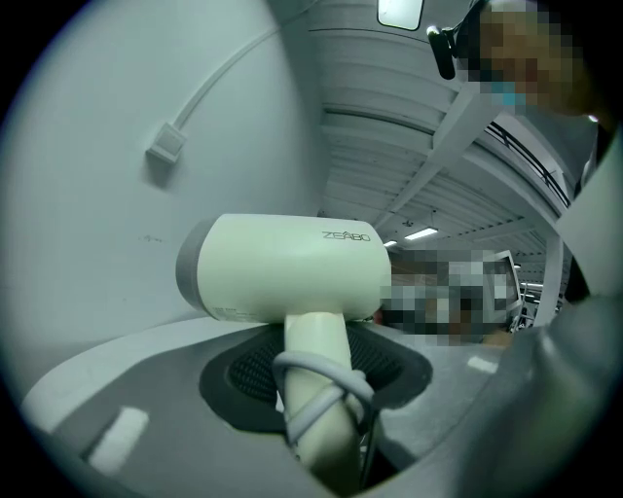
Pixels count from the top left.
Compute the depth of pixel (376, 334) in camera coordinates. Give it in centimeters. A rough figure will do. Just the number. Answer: 7
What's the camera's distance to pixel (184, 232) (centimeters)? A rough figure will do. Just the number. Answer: 40
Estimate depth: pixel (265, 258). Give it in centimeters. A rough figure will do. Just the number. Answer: 7
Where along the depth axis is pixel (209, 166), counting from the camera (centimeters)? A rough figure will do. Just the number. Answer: 42
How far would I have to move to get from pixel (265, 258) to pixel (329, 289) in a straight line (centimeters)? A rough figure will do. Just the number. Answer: 4
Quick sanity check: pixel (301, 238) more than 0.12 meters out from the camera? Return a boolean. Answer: false
